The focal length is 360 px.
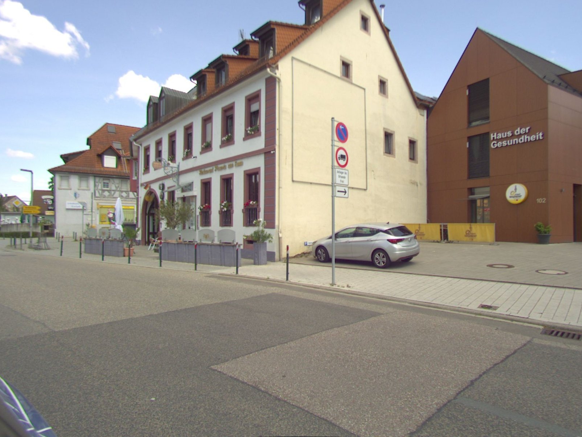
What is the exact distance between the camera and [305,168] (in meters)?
15.9

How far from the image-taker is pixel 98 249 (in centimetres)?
1930

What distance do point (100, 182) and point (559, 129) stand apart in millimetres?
45119

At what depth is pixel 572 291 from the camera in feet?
24.8

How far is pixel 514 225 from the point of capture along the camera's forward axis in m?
18.3

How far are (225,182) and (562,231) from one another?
16.7 metres

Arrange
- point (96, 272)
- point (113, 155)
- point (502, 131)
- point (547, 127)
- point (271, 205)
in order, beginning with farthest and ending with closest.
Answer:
point (113, 155)
point (502, 131)
point (547, 127)
point (271, 205)
point (96, 272)

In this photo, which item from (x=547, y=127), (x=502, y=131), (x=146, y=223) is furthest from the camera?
(x=146, y=223)

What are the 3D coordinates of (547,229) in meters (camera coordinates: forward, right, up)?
(16.55, 11.94, -0.48)

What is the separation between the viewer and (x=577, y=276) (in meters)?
8.87

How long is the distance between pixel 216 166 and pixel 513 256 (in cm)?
1349

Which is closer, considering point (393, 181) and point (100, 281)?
point (100, 281)

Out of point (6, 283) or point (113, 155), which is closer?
point (6, 283)

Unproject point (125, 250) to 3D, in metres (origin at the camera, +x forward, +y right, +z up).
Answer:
(18.19, -8.14, -1.50)

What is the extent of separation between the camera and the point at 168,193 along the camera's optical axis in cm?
2323

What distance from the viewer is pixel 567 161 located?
17.7 metres

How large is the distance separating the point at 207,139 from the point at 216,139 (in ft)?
2.95

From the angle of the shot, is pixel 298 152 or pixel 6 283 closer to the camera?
pixel 6 283

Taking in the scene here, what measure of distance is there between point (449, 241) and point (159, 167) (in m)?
18.4

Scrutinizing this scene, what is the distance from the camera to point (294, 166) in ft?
50.6

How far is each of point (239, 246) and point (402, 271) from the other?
595cm

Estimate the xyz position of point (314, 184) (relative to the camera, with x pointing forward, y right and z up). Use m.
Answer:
(16.25, 1.08, 1.50)

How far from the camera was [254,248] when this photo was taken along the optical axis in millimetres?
15727
